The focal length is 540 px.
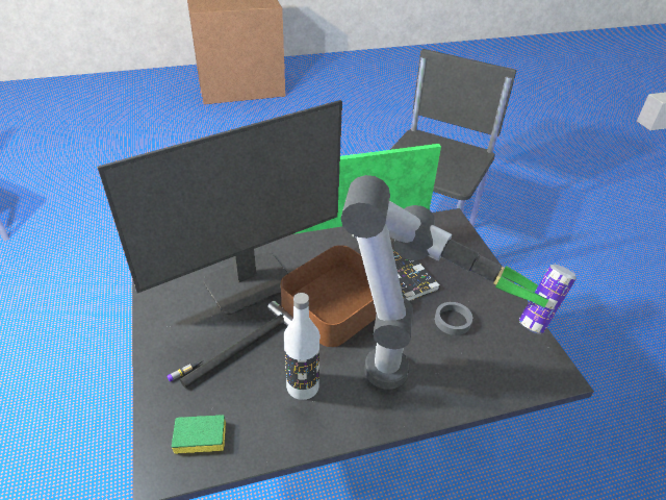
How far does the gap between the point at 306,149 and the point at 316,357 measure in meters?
0.516

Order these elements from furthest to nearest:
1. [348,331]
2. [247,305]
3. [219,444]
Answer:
[247,305] > [348,331] > [219,444]

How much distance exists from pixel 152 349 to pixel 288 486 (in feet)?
2.446

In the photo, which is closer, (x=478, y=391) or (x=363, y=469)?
(x=478, y=391)

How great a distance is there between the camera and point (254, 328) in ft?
4.557

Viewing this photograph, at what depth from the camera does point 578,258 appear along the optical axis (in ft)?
8.629

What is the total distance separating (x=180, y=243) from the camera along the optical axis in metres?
1.289

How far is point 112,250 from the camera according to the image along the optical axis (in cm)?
258.7

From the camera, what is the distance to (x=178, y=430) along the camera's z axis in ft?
3.732

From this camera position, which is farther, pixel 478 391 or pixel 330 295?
pixel 330 295

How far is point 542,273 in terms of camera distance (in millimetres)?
2546

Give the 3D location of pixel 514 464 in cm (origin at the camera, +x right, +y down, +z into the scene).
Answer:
(62.3, 73.4, 183.7)

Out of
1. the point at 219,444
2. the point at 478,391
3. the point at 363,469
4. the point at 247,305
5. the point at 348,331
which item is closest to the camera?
the point at 219,444

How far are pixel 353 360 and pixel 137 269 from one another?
1.844 feet

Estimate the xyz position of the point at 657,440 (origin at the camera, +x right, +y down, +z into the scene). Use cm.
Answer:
(116.1, 68.0, 191.8)

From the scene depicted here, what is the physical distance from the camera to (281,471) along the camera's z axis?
1.116 meters

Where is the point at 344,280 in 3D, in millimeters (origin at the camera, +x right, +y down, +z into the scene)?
(34, 87, 1524)

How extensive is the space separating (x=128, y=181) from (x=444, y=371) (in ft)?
2.777

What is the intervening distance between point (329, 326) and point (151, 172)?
53.9 cm

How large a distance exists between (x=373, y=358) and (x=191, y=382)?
0.429m

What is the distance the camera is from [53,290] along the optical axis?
238.4 centimetres

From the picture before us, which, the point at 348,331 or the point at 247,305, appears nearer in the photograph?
the point at 348,331

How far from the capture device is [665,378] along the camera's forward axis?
2.116 meters
